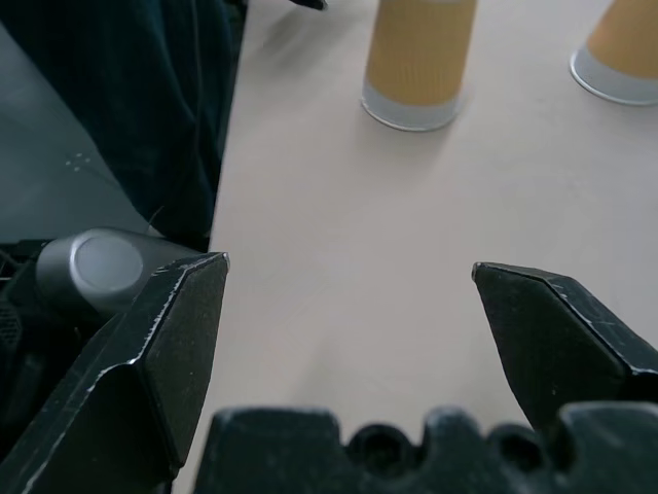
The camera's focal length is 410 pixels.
Depth comparison of pixel (583, 189) and pixel (189, 415): the farther is pixel (583, 189).
The estimated depth of pixel (559, 394) from the camera is 70 mm.
The distance from the camera to pixel (325, 69) is 305 mm.
The image puts pixel (387, 27) at a depth of 230 mm.
The distance from the camera to pixel (484, 104) is 286 mm.
From pixel (325, 69) to pixel (559, 394) it is 287 mm.
